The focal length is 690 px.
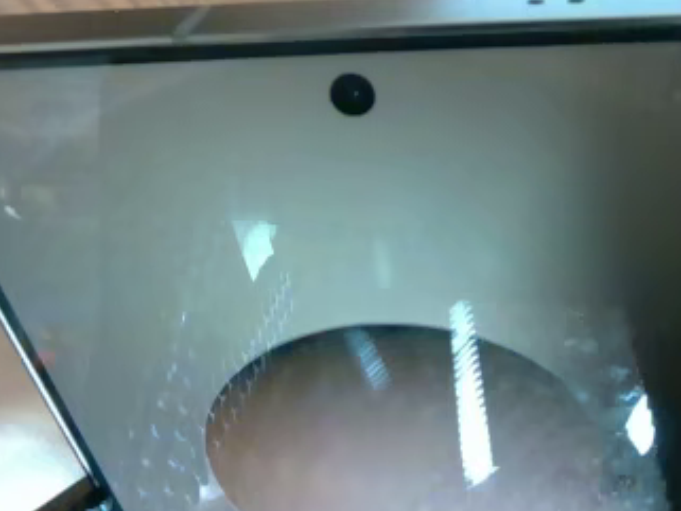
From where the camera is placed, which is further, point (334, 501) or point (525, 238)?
point (334, 501)

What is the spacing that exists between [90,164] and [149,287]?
14mm

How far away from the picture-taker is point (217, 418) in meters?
0.08

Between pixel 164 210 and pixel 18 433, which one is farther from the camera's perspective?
pixel 18 433

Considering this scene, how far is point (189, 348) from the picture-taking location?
7.7 centimetres

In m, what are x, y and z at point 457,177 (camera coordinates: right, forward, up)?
(0.011, 0.062, 0.007)

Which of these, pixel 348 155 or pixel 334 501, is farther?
pixel 334 501

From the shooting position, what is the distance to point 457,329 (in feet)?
0.23

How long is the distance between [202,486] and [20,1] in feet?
0.94

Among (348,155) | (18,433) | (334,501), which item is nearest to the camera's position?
(348,155)

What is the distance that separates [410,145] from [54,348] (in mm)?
46

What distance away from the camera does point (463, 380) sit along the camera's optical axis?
0.07 meters

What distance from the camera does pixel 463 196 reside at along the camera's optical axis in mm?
63

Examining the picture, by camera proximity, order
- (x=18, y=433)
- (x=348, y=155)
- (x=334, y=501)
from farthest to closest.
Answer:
(x=18, y=433), (x=334, y=501), (x=348, y=155)

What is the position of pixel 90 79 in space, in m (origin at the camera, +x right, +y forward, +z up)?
(-0.021, 0.063, 0.015)

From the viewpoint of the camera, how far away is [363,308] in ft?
0.23

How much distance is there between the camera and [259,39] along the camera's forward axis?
0.193 feet

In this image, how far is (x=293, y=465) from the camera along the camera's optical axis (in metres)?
0.08

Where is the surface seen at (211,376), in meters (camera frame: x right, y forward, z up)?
(-0.014, 0.079, -0.013)

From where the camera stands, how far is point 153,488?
9.0 centimetres

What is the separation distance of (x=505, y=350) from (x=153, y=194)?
1.52 inches

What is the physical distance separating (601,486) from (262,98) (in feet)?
0.19
